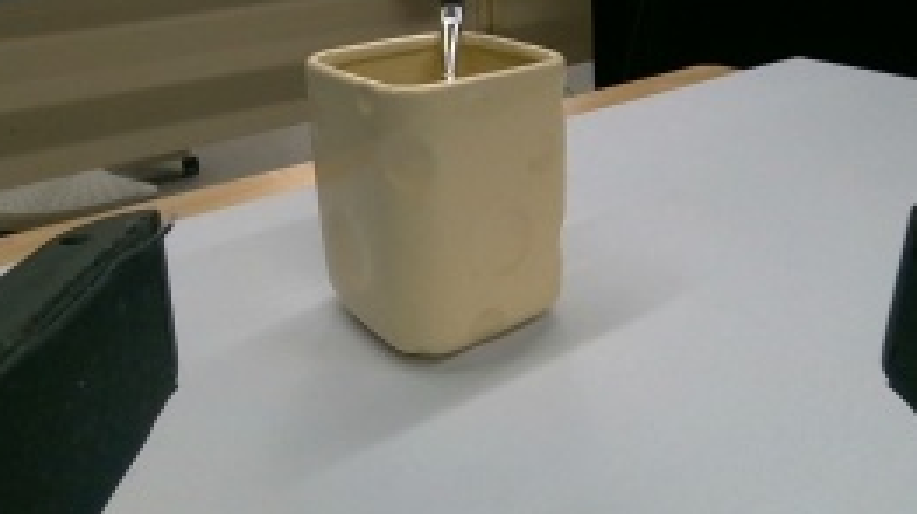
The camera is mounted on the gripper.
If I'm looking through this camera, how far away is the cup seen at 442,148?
Depth: 25.5 cm.
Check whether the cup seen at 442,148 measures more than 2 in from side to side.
yes
